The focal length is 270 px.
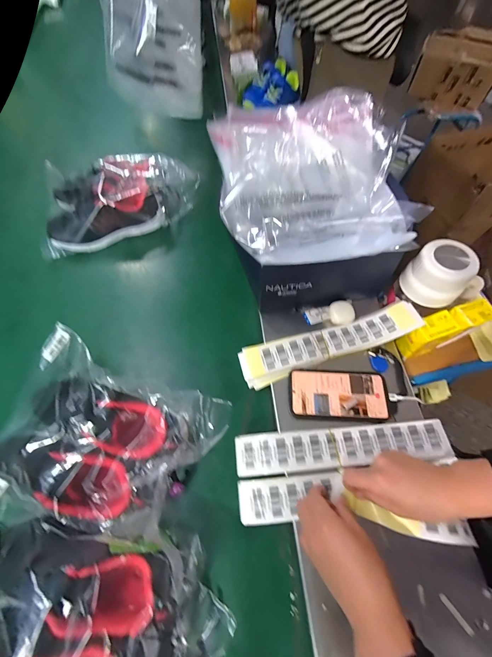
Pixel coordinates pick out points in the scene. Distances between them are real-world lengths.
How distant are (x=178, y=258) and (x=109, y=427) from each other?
0.390 m

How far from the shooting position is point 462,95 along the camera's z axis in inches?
46.10

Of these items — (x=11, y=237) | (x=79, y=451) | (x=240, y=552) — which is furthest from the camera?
(x=11, y=237)

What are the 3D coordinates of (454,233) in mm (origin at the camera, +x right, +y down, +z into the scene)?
(843, -385, 1107)

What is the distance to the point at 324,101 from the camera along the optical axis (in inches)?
21.04

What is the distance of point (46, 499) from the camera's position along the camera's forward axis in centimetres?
34.3

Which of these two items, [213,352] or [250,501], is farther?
[213,352]

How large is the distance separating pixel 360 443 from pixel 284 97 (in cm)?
91.5

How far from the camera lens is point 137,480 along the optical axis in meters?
0.353

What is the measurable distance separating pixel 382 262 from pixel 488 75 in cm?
132.7

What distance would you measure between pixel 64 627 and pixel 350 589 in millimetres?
305

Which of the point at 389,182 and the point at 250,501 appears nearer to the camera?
the point at 250,501

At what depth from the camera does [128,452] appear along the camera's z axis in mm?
389

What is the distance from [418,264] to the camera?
46.8cm

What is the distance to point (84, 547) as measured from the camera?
1.099ft

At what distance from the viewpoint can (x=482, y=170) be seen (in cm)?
118.3

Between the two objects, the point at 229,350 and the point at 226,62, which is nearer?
the point at 229,350

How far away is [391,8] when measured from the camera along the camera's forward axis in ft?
1.815

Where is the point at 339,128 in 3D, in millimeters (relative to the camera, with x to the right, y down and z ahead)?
(186, -396, 543)

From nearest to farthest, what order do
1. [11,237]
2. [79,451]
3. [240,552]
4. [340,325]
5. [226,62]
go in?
[79,451]
[240,552]
[340,325]
[11,237]
[226,62]

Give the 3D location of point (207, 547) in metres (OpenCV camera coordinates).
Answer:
(-0.055, 0.314, 0.393)

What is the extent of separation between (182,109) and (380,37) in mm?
502

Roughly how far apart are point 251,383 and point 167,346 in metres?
0.187
